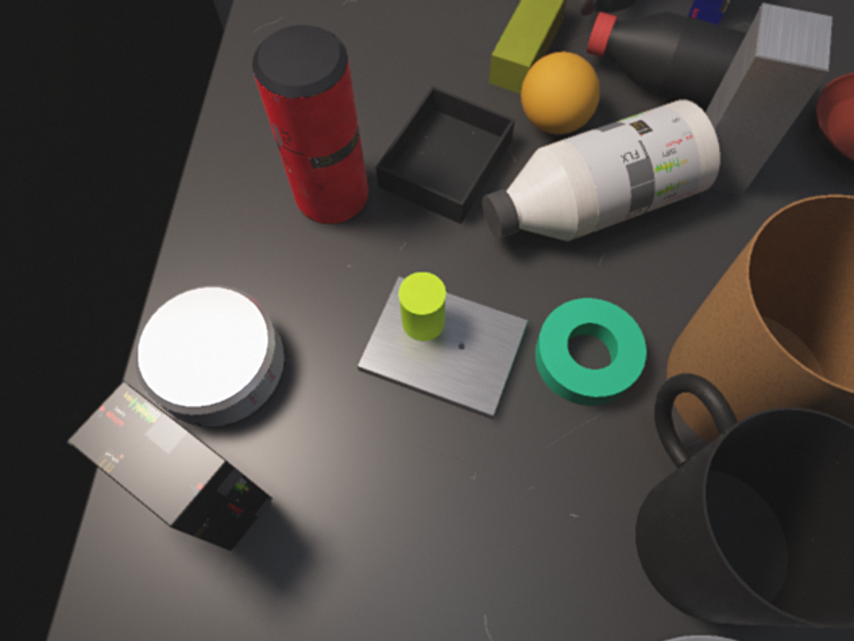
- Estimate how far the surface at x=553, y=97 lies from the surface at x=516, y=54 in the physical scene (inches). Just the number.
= 2.5
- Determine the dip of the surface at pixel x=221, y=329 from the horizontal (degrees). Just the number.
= 0
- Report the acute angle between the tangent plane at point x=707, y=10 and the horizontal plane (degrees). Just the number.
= 90
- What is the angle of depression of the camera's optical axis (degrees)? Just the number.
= 65
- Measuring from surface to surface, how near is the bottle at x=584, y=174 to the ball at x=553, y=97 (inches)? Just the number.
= 0.8
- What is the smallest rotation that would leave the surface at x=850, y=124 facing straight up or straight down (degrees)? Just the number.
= 0
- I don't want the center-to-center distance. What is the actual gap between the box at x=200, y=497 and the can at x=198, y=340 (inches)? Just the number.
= 0.2
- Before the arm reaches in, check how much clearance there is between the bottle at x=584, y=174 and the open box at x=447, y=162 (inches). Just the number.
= 0.5
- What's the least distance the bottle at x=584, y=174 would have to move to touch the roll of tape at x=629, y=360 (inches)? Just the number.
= 1.7
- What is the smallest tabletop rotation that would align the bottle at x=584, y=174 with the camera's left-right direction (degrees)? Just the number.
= 22
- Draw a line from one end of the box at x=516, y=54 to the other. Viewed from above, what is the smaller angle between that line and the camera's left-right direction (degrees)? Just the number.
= 66
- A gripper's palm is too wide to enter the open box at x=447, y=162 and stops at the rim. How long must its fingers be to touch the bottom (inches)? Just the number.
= 0.9
